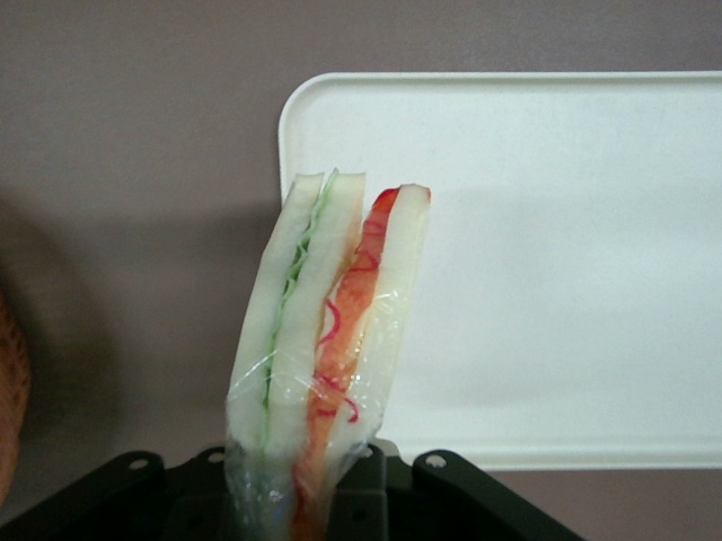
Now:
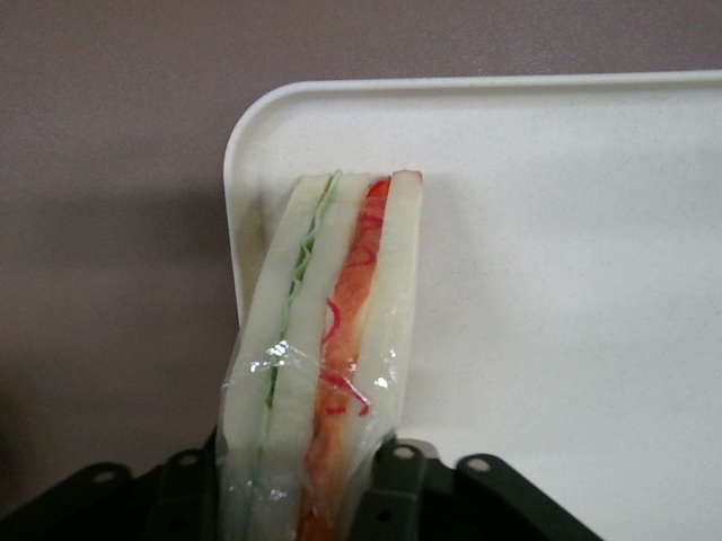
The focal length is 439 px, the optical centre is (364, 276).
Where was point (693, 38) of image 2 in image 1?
[577, 52]
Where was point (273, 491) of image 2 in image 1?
moved
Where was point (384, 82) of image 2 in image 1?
[383, 75]
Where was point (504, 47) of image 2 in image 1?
[461, 54]
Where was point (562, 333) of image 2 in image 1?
[501, 246]
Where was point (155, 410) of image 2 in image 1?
[218, 303]
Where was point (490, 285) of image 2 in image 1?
[452, 212]
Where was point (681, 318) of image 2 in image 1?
[580, 237]
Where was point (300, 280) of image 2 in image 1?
moved
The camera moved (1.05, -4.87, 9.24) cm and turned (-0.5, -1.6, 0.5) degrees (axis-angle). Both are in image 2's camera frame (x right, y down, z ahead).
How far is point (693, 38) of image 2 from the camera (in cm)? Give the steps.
Same point in image 1: (577, 52)
Lens distortion: small
Corrected for the turn = (577, 52) rotated by (0.5, 1.6, -0.5) degrees = (591, 42)
Disparity in x = 591 - 693 = -102 px
Pixels from centre = 591 - 364 = 227 px
Depth = (focal length * move right - pixels from centre * move ahead) / disparity = (439 * 1.05 - 227 * 9.24) / (-102) = (460.95 - 2097.48) / (-102) = -1636.53 / (-102) = 16.0 cm
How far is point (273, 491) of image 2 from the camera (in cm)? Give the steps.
Same point in image 1: it moved, so can't triangulate
Estimated depth: about 10.1 cm
